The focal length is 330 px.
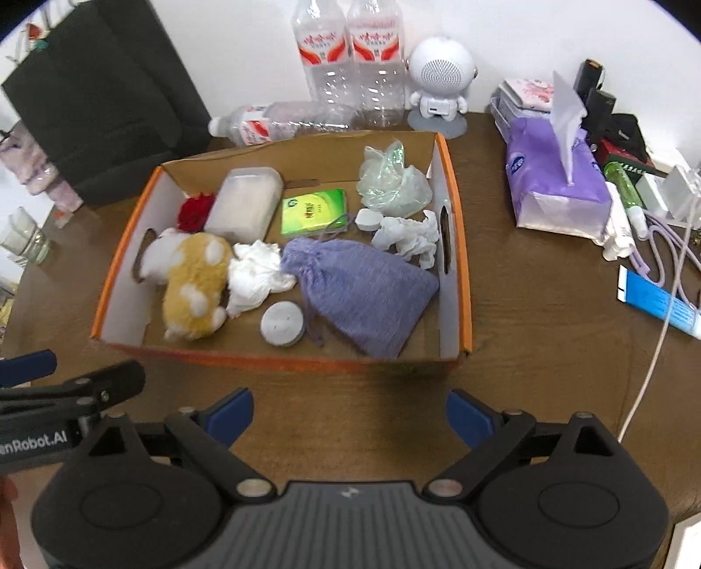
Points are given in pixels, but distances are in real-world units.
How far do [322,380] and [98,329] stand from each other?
217 millimetres

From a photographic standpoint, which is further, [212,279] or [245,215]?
[245,215]

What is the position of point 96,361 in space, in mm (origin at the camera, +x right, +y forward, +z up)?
(-309, 302, -56)

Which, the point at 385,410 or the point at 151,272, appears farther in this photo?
the point at 151,272

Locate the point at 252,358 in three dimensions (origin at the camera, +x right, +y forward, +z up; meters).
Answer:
(-0.068, 0.216, -0.030)

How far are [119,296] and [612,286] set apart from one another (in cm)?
50.6

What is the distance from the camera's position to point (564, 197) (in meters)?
0.231

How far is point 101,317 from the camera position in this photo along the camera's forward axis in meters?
0.241

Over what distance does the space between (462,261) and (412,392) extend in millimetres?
110

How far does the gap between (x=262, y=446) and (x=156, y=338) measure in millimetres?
162

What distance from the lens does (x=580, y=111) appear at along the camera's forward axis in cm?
18.5

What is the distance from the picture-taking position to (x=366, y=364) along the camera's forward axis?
208 mm

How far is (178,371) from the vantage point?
0.283 meters

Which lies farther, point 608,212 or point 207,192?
point 207,192

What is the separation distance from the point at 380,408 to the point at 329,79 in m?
0.365

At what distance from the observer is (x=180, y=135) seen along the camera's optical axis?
1.129 ft

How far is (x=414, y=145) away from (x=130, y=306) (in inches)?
12.96

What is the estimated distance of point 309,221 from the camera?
301mm

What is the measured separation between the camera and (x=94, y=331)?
0.765ft

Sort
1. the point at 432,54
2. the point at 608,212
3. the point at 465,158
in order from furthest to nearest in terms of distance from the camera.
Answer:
1. the point at 465,158
2. the point at 432,54
3. the point at 608,212

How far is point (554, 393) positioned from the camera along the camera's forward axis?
0.237 m

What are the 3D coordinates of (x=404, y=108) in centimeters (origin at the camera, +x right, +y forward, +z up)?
(6.8, 35.8, 26.8)

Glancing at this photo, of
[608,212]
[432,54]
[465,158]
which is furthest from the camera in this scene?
[465,158]
